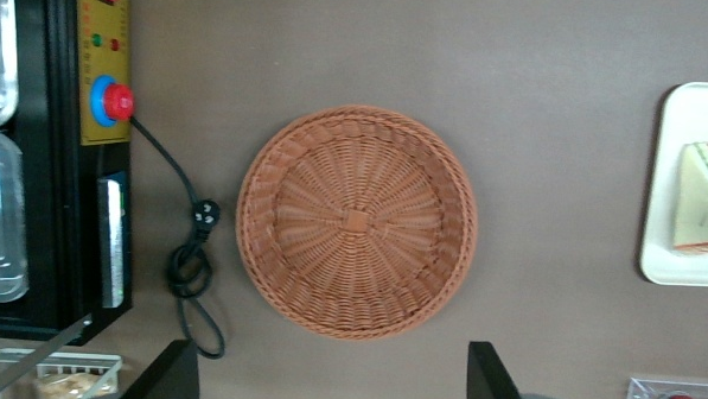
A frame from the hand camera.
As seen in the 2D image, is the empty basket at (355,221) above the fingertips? Yes.
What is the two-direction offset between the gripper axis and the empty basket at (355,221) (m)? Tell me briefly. You'd move 0.006 m to the left and 0.048 m down.
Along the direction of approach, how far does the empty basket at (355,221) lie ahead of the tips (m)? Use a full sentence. The remaining forward travel before the fingers are even with the empty basket at (355,221) is 0.432 m.
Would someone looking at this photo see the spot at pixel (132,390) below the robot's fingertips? Yes.
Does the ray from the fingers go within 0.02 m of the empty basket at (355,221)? no
